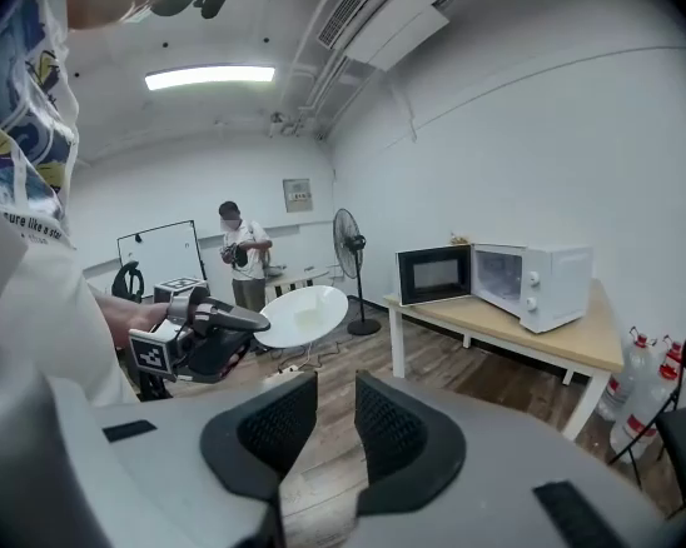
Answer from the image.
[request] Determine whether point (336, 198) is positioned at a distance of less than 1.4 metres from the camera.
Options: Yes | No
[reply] No
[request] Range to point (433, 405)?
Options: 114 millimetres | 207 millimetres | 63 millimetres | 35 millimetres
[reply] 63 millimetres
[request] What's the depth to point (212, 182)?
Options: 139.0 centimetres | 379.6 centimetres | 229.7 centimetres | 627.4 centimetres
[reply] 229.7 centimetres
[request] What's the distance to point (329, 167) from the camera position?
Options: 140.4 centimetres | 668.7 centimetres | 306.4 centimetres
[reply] 306.4 centimetres
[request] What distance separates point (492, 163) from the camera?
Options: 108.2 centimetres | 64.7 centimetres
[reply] 108.2 centimetres
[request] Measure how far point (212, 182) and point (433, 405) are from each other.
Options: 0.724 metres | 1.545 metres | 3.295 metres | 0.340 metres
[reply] 3.295 metres
